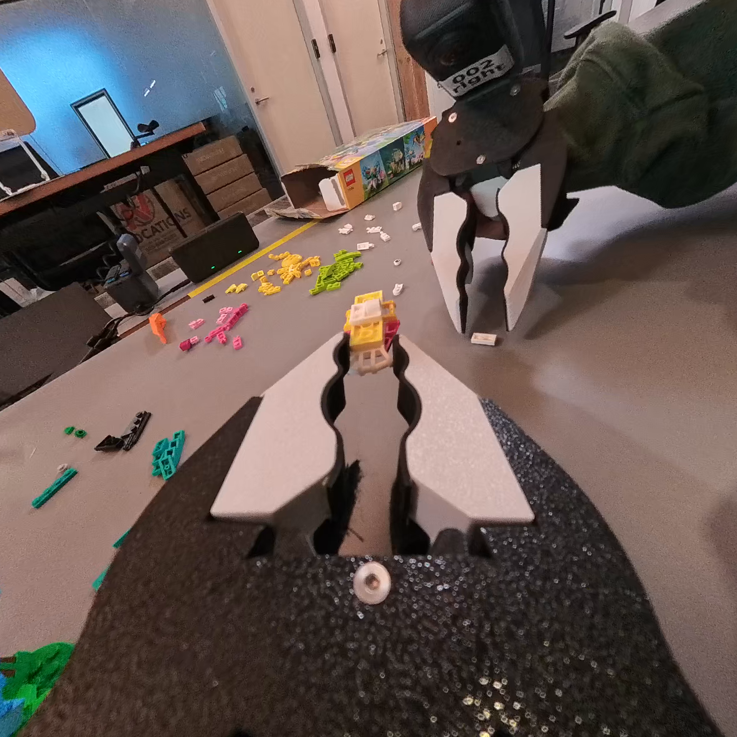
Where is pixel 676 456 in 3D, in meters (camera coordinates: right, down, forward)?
(0.141, 0.040, 0.141)

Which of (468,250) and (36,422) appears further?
(36,422)

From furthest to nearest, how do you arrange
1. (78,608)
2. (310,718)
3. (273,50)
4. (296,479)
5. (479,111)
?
1. (273,50)
2. (479,111)
3. (78,608)
4. (296,479)
5. (310,718)

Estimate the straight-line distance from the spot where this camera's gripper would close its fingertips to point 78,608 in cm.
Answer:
21.9

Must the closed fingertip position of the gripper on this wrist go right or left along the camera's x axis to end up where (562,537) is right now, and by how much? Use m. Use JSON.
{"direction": "right", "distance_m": 0.037}

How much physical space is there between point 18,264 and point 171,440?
7.516ft

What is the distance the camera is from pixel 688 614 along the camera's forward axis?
0.11 m

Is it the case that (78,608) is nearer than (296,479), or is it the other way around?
(296,479)

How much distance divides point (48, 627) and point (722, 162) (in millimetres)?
508

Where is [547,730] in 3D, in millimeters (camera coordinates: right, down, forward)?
(21, 43, 37)

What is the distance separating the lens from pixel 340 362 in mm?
120

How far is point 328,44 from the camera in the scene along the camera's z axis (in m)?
3.47

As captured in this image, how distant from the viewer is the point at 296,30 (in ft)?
10.87

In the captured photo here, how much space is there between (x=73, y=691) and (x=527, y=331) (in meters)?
0.24

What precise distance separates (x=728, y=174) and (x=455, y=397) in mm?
296

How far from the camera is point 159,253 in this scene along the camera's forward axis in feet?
10.83

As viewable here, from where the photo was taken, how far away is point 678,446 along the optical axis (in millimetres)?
143

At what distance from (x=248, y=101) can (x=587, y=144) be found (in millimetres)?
4193

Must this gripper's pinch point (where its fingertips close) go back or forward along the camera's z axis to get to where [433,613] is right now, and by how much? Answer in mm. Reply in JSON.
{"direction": "back", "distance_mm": 106}

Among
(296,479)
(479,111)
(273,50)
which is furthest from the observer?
(273,50)

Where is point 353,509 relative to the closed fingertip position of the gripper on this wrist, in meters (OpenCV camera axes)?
(-0.008, 0.091, 0.014)

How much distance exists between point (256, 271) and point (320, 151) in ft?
14.44

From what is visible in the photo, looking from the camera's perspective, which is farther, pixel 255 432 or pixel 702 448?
pixel 702 448

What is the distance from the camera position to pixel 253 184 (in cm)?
361.3

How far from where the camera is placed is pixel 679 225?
254mm

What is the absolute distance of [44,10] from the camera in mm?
2295

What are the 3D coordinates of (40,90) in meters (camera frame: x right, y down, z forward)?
(-2.580, -2.188, 2.429)
